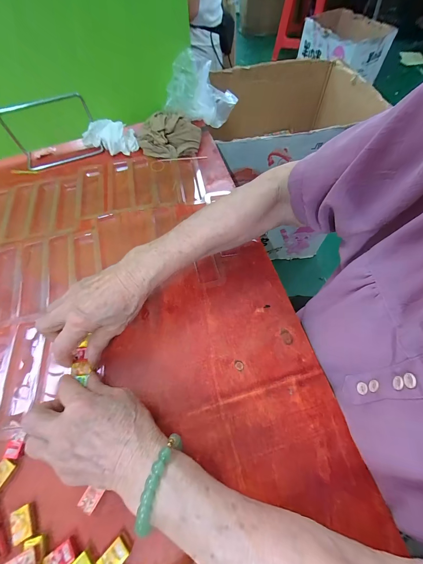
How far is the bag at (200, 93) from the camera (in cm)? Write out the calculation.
Endpoints: (170, 76), (237, 101)
Real span ≈ 14.6 cm
Span in the image = √((237 − 170)² + (101 − 76)²) = 72 px
Focal length ≈ 240 px
Depth = focal length × real span / span in the image = 240 × 14.6 / 72 = 48.7 cm
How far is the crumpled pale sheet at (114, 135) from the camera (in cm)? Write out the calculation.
Endpoints: (84, 131), (138, 149)
Real span ≈ 11.1 cm
Span in the image = √((138 − 84)² + (149 − 131)²) = 57 px
Depth = focal length × real span / span in the image = 240 × 11.1 / 57 = 46.7 cm
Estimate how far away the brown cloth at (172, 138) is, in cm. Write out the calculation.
Endpoints: (136, 135), (201, 135)
Real span ≈ 12.8 cm
Span in the image = 201 − 136 = 65 px
Depth = focal length × real span / span in the image = 240 × 12.8 / 65 = 47.3 cm
